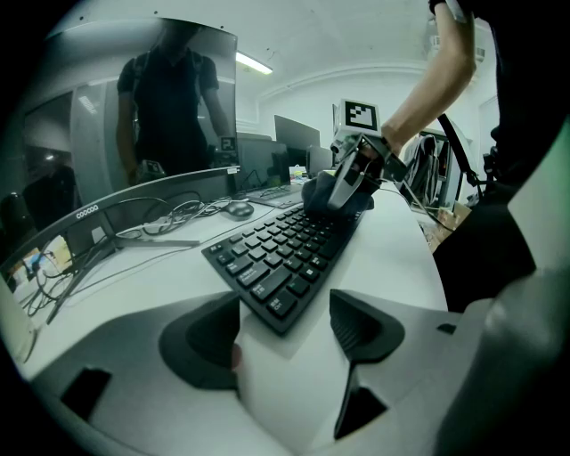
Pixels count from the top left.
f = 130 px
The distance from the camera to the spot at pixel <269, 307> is 9 centimeters.
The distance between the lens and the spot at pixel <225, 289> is 13 centimeters.
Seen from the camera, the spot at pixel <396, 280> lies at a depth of 13 centimeters.
